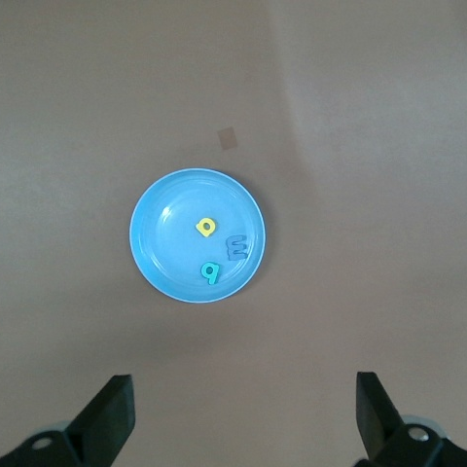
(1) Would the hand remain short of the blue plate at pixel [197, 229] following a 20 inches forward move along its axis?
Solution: no
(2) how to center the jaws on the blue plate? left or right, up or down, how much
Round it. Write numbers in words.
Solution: four inches left and two inches up
